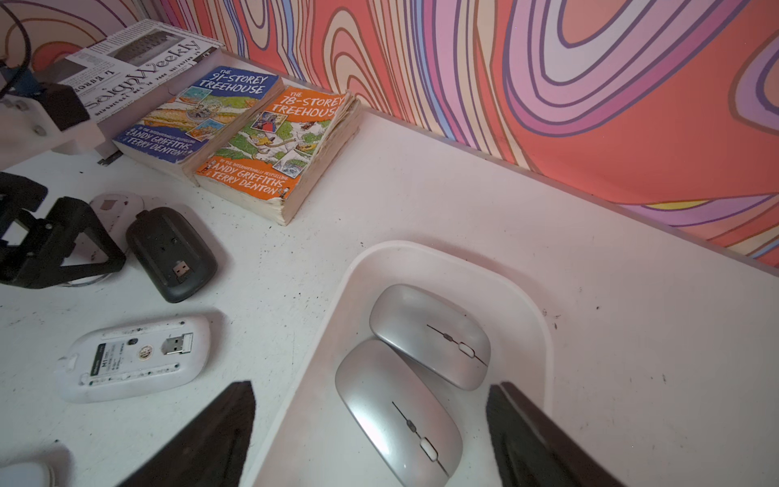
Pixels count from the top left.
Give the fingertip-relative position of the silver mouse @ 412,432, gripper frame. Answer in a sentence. The arm brings its fingertips to the silver mouse @ 412,432 by translating the gripper 0.025 meters to the right, 0.113 meters down and 0.056 meters forward.
